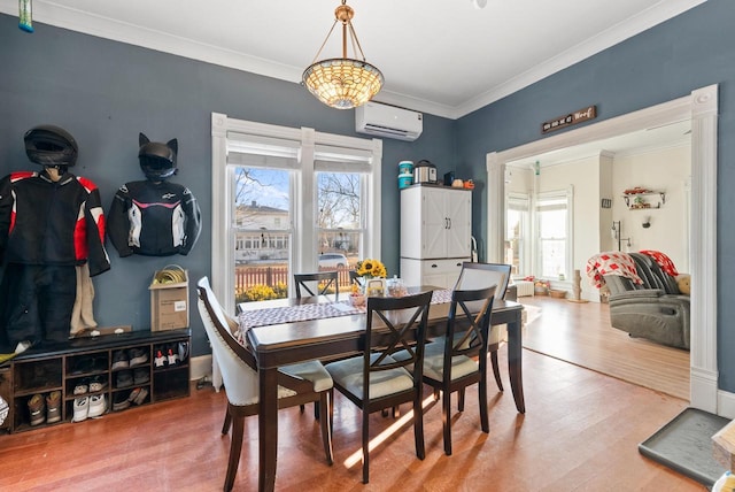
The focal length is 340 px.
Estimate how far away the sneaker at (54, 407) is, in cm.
236.9
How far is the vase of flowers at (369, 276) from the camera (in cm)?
255.5
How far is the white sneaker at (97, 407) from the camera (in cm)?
247.5
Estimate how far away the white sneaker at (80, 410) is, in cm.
242.8
